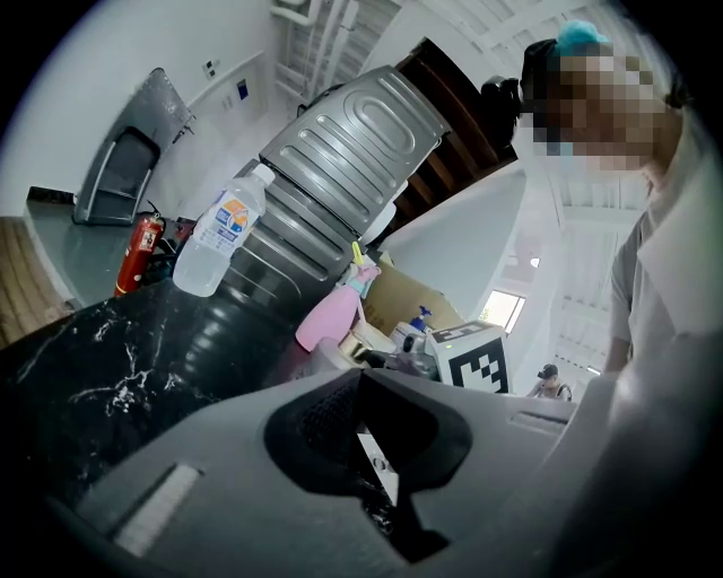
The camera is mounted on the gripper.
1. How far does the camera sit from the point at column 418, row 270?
159.8cm
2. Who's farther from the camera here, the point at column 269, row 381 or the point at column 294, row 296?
the point at column 294, row 296
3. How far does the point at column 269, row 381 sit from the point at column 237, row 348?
5.6cm
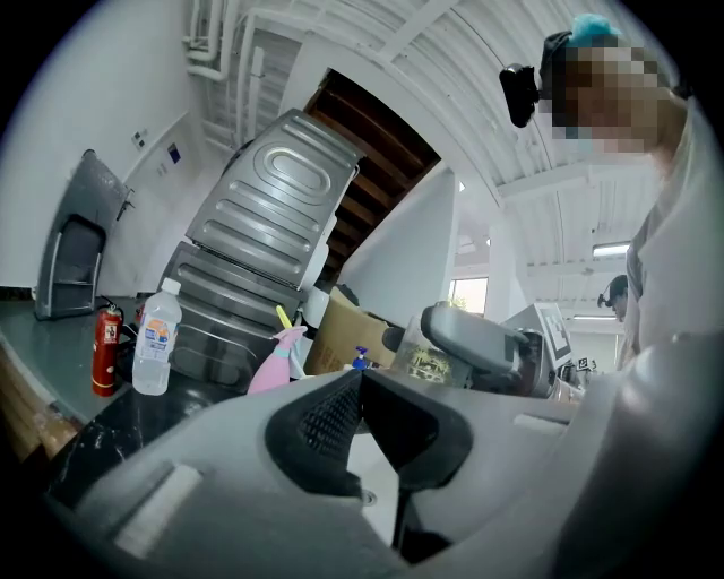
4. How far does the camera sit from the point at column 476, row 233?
200.8cm
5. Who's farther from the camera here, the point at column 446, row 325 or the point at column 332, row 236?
the point at column 332, row 236
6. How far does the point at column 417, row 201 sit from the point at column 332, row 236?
113.6cm
